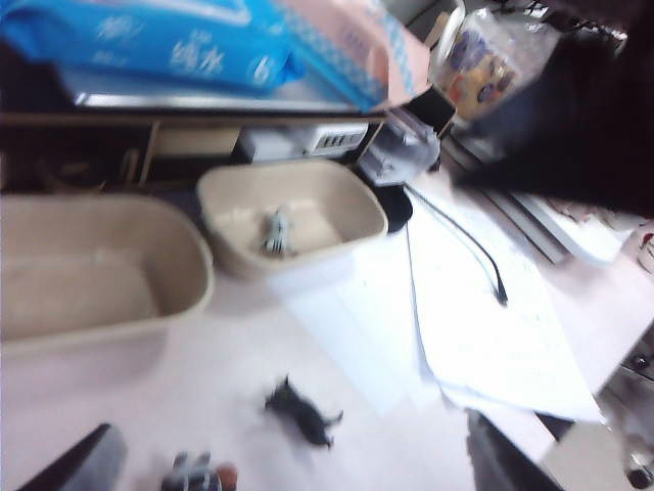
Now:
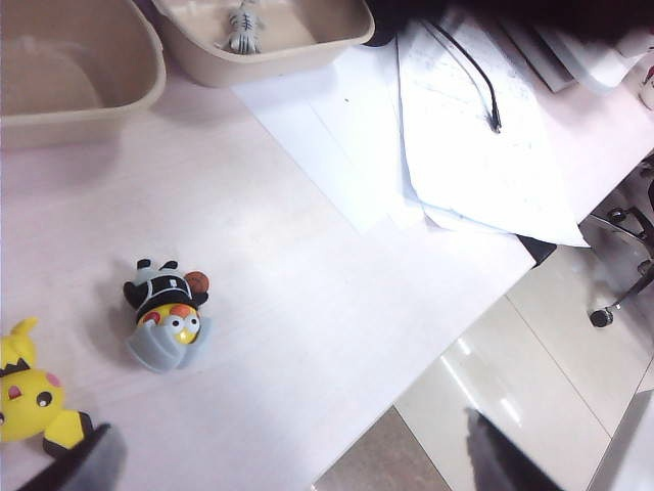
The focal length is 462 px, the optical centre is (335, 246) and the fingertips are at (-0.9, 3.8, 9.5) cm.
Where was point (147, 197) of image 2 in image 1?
[187, 389]
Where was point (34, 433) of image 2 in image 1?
out of view
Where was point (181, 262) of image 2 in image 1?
[214, 453]
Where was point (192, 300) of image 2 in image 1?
out of view
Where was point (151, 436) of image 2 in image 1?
out of view
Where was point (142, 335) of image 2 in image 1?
out of view
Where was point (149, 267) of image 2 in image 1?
[185, 460]
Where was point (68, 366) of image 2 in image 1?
out of view
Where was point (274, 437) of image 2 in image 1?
out of view
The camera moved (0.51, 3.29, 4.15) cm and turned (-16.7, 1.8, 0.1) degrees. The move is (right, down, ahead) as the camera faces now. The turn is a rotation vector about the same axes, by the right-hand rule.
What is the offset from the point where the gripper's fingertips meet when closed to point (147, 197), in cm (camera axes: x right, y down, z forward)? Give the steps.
In image 1: (187, 389)
Lens distortion: small
With the camera's turn undone = (187, 389) rotated by (16.7, -1.8, -0.1) degrees = (178, 251)
Parallax in y = 251 − 197 = 54 px
Pixels from centre = 251 − 246 = 5 px
Depth = (focal length × move down − pixels from centre × move ahead) ÷ parallax = (462 × 3.29 − 5 × 4.15) ÷ 54 = (1519.98 − 20.75) ÷ 54 = 1499.23 ÷ 54 = 27.8 cm
Right of the camera = (x − centre x) × depth ÷ focal length = (147 − 335) × 27.8 ÷ 462 = -11.3 cm
Down from the camera = (y − centre y) × depth ÷ focal length = (197 − 246) × 27.8 ÷ 462 = -2.9 cm
Offset = (right, down, depth) − fingertips = (-11.3, -2.9, 27.8) − (-0.9, 3.8, 9.5) = (-10.4, -6.7, 18.3) cm
Would closing now pinch that exact spot? no
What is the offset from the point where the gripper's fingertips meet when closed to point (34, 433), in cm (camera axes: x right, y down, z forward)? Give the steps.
In image 1: out of view, so can't triangulate
Estimated depth ≈ 19.9 cm
Right of the camera = (x − centre x) × depth ÷ focal length = (34 − 335) × 19.9 ÷ 462 = -13.0 cm
Down from the camera = (y − centre y) × depth ÷ focal length = (433 − 246) × 19.9 ÷ 462 = 8.1 cm
Offset = (right, down, depth) − fingertips = (-13.0, 8.1, 19.9) − (-0.9, 3.8, 9.5) = (-12.1, 4.3, 10.4) cm
Would closing now pinch that exact spot? no
